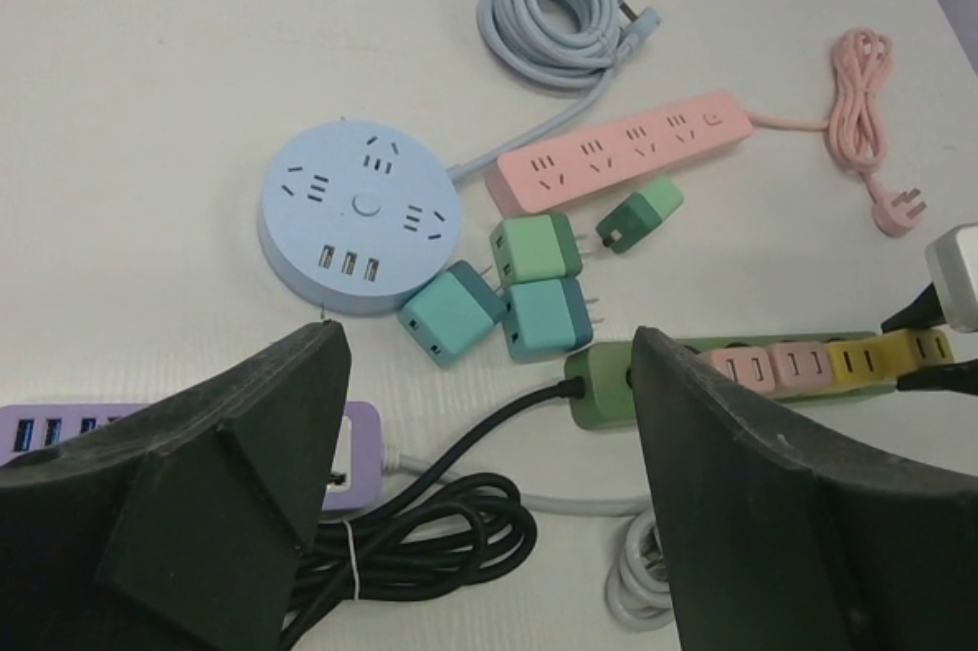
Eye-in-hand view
Query: Which direction, left or right, would the long green plastic power strip at (603, 365) travel in this view if relocated farther from the gripper on the same side?
Result: Right
Query: In a copy of this image mirrored left-to-right, is the long green plastic power strip at (603, 365) to the left or right of the lilac USB strip at (38, 430)?
Result: Left
Query: Judging by the camera image, is 'the gripper is not to the left of the lilac USB strip at (38, 430)' false or true?
Result: True
